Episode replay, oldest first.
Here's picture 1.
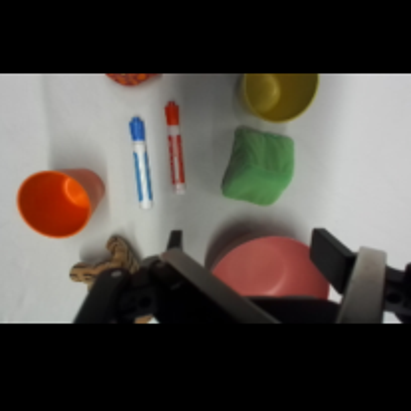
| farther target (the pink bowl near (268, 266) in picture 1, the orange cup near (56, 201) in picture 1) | The pink bowl |
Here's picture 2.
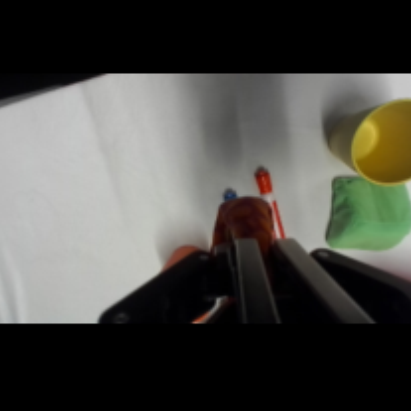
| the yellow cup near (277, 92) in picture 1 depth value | 12.5 inches |
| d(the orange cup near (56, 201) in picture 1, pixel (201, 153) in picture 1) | 8.0 inches |
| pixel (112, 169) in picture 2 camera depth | 13.1 inches |
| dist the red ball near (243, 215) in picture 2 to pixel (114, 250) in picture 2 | 11.3 inches |
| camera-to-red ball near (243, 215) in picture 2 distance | 5.5 inches |
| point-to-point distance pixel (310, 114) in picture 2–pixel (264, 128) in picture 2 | 2.2 inches |
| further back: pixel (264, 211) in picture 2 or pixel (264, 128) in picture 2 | Pixel (264, 128) in picture 2 |
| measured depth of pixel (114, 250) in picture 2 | 14.5 inches |
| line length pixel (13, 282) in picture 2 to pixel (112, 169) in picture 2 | 10.8 inches |
